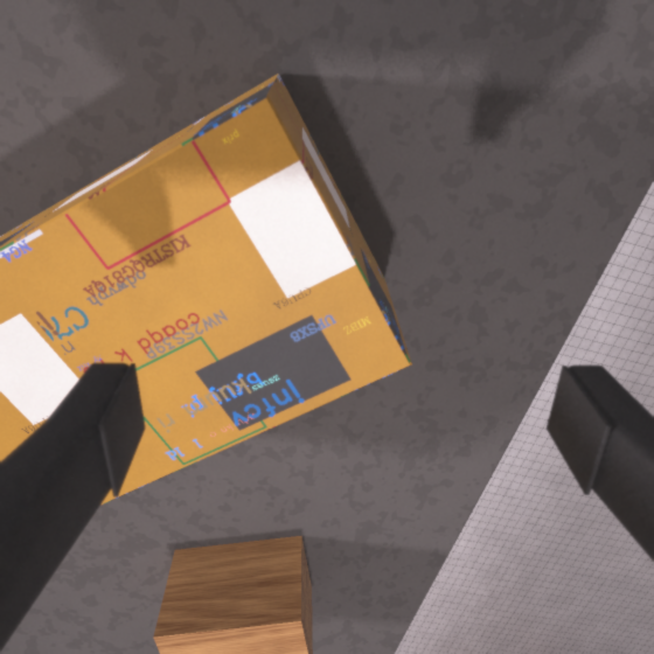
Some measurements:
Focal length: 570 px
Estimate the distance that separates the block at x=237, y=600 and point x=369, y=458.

10.7 cm

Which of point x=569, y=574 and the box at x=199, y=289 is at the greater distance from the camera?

point x=569, y=574

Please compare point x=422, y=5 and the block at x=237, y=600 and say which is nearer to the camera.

point x=422, y=5

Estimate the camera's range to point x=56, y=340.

19.1 cm

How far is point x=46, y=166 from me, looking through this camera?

24.2 cm

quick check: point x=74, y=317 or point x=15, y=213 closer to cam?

point x=74, y=317

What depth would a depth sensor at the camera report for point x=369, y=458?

32.3 cm

